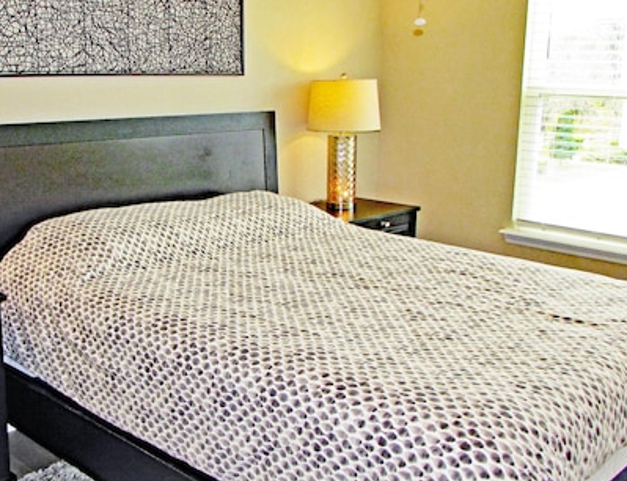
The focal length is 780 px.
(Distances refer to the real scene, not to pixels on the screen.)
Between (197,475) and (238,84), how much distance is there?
7.51 feet

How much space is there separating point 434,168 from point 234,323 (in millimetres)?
2640

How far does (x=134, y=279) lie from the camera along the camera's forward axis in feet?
8.87

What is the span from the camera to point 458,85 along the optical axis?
4.46m

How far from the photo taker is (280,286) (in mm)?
2696

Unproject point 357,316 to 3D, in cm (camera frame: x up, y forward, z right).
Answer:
(-23, 241, 13)

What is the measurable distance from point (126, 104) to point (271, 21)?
1.03 meters

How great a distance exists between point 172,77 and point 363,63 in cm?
148

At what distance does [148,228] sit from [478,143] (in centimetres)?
218

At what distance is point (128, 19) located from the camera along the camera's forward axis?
11.1 ft

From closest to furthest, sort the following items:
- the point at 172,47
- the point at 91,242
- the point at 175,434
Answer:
the point at 175,434 < the point at 91,242 < the point at 172,47

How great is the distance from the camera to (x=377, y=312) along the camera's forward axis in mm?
2461

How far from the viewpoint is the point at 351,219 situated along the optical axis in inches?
159

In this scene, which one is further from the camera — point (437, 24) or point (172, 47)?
point (437, 24)

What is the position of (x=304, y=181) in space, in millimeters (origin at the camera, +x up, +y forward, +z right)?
(335, 4449, -56)

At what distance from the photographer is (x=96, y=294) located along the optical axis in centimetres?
257

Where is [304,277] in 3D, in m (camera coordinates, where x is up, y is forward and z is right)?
(-0.13, 2.84, -0.04)

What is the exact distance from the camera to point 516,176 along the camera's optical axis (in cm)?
430

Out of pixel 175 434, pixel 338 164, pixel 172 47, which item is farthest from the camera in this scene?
pixel 338 164

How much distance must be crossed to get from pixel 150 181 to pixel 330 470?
2.04 metres

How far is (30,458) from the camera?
2953 millimetres

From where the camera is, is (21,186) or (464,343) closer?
(464,343)

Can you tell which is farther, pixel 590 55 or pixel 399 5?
pixel 399 5
